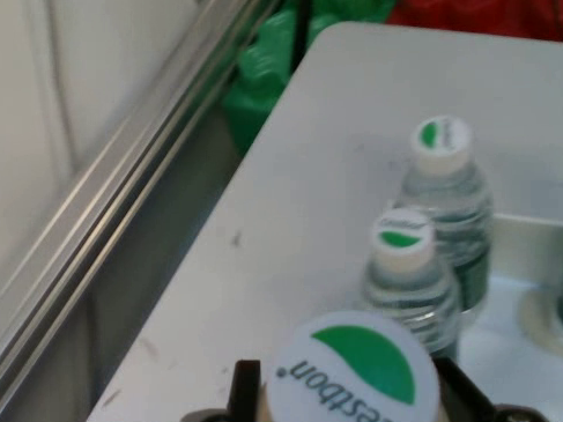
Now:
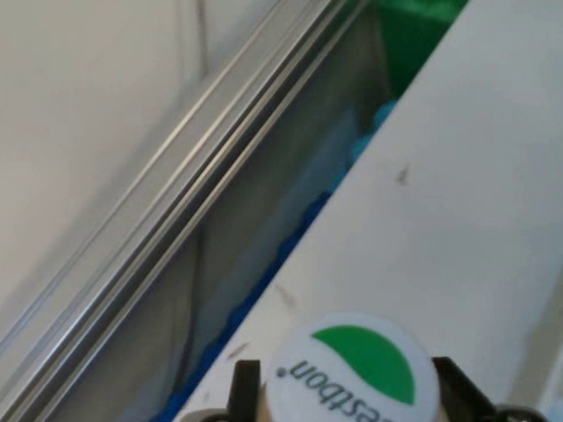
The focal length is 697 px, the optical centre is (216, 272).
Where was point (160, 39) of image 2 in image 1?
[32, 145]
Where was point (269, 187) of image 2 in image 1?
[150, 262]
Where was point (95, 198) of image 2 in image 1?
out of view
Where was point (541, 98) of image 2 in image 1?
[337, 170]
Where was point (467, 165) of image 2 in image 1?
[285, 227]
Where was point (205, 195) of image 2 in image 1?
[85, 272]
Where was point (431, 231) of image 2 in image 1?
[261, 281]
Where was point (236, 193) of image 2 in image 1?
[118, 269]
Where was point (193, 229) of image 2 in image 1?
[77, 302]
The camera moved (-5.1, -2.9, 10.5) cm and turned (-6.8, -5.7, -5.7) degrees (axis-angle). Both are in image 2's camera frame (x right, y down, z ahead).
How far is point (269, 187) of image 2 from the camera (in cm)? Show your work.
Same point in image 1: (150, 262)
Lens distortion: small
With the camera's turn undone = (150, 262) rotated by (6.8, 5.7, 5.7) degrees = (225, 176)
Disparity in x = 225 - 269 = -44 px
Pixels from centre = 225 - 216 = 9 px
Depth = (focal length · move right - pixels from centre · move ahead) / disparity = (697 · (-5.1) - 9 · 10.5) / (-44) = (-3554.7 - 94.5) / (-44) = -3649.2 / (-44) = 82.9 cm
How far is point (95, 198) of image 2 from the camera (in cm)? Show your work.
Same point in image 1: out of view, so can't triangulate
Depth by eye ≈ 64.0 cm
